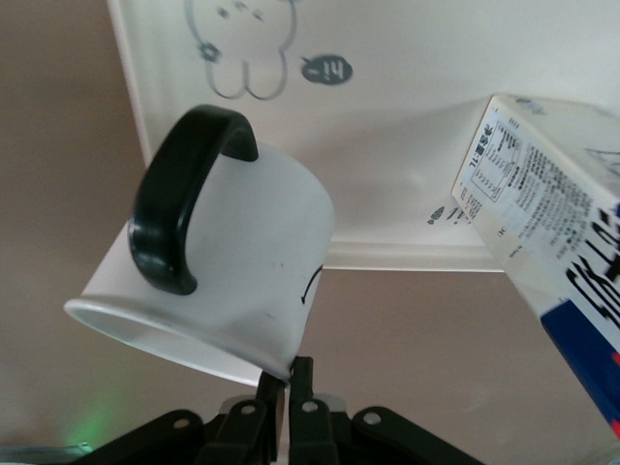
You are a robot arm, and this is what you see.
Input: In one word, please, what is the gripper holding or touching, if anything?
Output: Mug
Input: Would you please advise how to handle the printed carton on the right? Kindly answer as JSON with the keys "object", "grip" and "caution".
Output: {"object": "printed carton", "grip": "hold gently across two opposite sides", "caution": "avoid squeezing hard, as it may dent or spill any contents"}
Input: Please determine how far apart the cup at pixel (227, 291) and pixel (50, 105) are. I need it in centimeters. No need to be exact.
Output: 17
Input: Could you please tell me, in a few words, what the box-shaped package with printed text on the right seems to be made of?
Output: Coated paperboard or cardboard
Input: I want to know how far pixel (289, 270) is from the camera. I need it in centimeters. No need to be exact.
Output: 15
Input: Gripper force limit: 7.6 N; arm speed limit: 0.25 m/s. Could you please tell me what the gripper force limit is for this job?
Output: The gripper force limit for this job is 7.6 N.
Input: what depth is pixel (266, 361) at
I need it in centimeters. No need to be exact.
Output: 13
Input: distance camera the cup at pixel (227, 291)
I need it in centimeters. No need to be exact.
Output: 13
